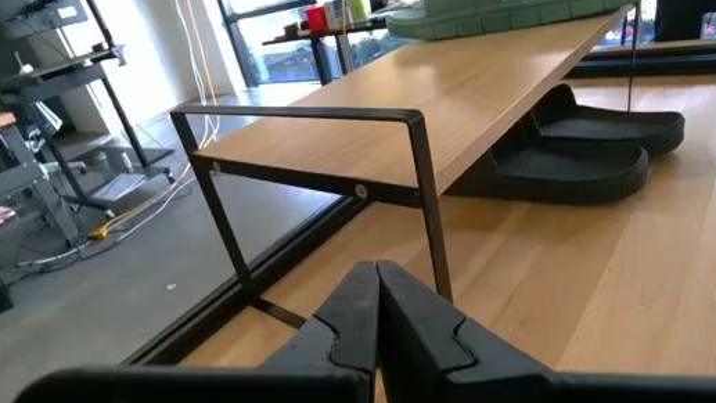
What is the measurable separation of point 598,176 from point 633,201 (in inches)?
1.47

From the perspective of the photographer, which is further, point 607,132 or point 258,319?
point 607,132

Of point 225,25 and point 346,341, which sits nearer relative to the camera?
point 346,341

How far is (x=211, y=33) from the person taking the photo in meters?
4.224

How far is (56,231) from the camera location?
290.7cm

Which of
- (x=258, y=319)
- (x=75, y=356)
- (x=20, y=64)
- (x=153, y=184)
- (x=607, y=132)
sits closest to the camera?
(x=258, y=319)

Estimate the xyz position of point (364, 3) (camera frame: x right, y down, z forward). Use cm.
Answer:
(3.4, -106.2, 241.0)

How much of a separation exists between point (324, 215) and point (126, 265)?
7.339 feet

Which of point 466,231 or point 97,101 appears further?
point 97,101

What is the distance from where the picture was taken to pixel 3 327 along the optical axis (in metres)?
2.084

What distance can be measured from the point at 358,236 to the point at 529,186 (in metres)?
0.173

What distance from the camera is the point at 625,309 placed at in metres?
0.303

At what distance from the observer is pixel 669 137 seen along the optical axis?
444 millimetres

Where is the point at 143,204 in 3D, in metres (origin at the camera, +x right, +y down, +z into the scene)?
(-1.487, 0.018, 3.021)

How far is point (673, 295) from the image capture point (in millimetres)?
305

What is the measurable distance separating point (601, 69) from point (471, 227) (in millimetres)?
456

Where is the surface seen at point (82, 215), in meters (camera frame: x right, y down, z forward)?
(-1.977, 0.098, 3.097)

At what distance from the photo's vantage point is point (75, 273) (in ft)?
7.859

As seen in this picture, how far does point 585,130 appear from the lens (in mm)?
490

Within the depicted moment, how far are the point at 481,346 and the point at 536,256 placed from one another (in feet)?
1.082

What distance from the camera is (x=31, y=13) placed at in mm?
2509

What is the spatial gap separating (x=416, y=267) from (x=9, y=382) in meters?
2.072

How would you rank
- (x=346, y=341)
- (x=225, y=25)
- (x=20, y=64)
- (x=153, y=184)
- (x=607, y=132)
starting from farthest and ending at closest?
1. (x=225, y=25)
2. (x=153, y=184)
3. (x=20, y=64)
4. (x=607, y=132)
5. (x=346, y=341)
